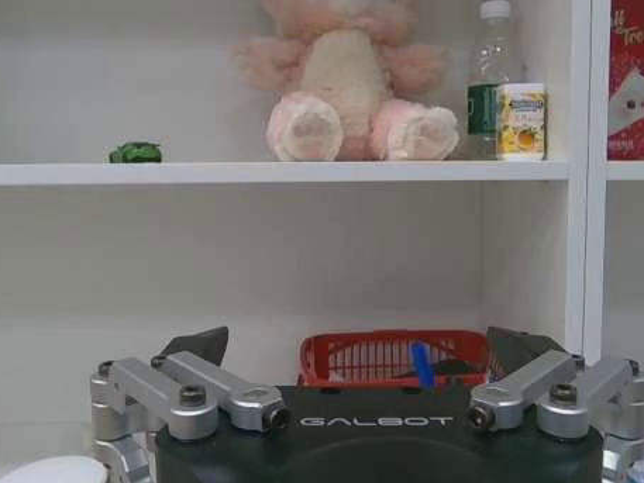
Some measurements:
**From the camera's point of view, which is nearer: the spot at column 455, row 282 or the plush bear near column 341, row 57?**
the plush bear near column 341, row 57

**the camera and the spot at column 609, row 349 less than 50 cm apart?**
no

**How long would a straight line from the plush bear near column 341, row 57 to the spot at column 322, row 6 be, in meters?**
0.066 m

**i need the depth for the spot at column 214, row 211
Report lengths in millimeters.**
749 mm

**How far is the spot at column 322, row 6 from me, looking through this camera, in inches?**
24.5 in

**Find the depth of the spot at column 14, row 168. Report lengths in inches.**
19.4 in

